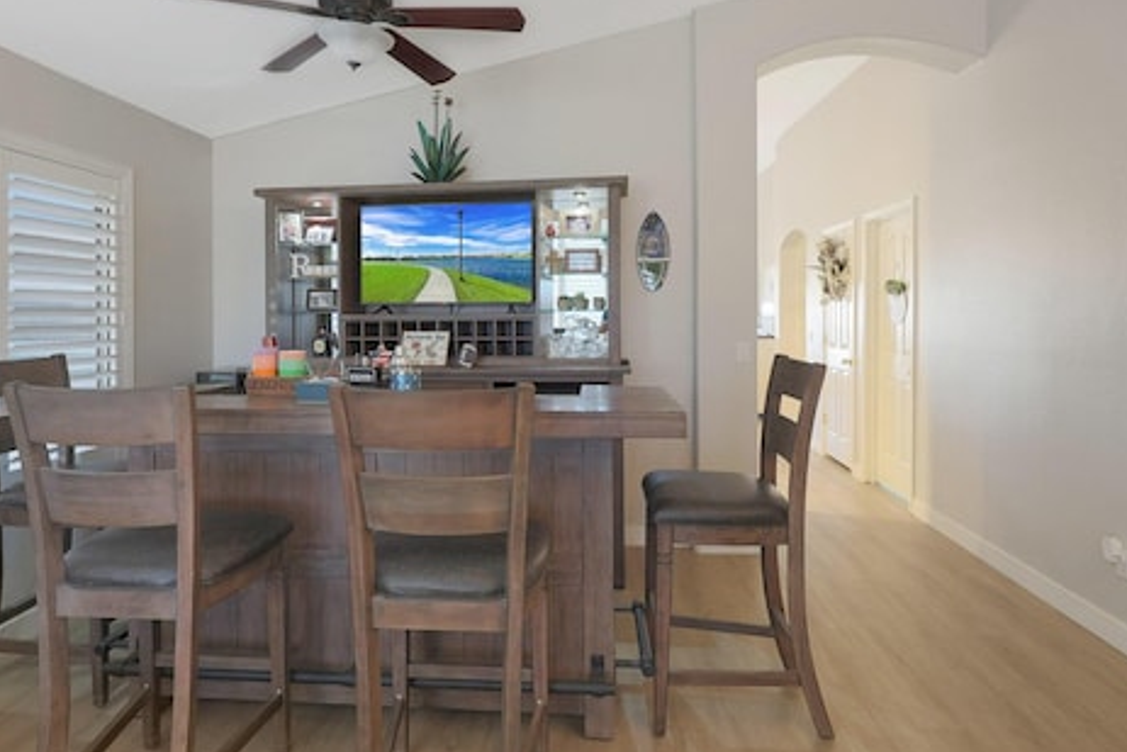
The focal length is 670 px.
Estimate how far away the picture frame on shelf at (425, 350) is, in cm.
291.5
